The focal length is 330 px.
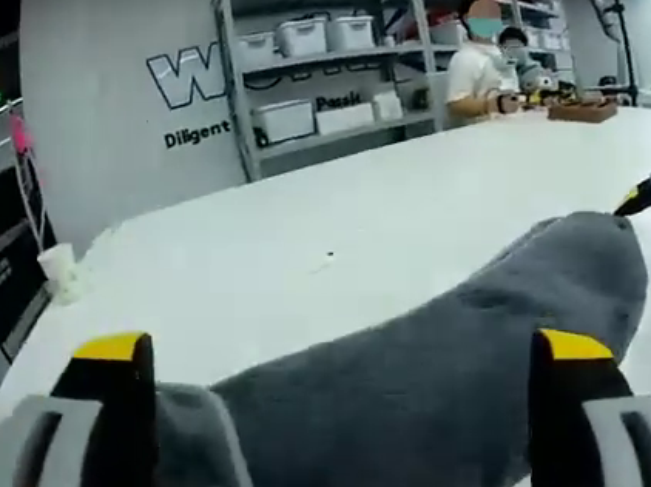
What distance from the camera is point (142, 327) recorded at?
33.4 cm

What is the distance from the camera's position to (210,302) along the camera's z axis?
0.37 metres

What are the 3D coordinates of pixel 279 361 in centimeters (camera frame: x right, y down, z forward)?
(-3.4, 9.0, 23.5)

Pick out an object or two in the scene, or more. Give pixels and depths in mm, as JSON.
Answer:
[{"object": "person", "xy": [480, 79], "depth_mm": 1307}, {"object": "towel", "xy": [426, 362], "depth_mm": 204}, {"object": "paper cup", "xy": [65, 272], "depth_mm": 399}]

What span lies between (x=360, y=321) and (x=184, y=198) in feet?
8.01

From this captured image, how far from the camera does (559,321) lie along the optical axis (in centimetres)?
20.0

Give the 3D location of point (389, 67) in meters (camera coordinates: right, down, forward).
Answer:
(0.600, -1.644, 2.700)

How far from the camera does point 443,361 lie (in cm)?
20.2

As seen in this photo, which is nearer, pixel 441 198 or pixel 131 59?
pixel 441 198

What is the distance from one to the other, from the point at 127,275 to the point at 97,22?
8.163 ft

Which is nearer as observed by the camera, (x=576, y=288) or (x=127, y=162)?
(x=576, y=288)

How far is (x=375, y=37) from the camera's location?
2.58 meters

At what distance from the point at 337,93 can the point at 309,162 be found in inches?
26.70

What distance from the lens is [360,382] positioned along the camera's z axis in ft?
0.66

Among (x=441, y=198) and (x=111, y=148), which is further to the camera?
(x=111, y=148)

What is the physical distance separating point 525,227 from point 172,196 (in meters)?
2.50

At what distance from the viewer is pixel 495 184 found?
0.52 metres

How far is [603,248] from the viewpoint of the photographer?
9.01 inches
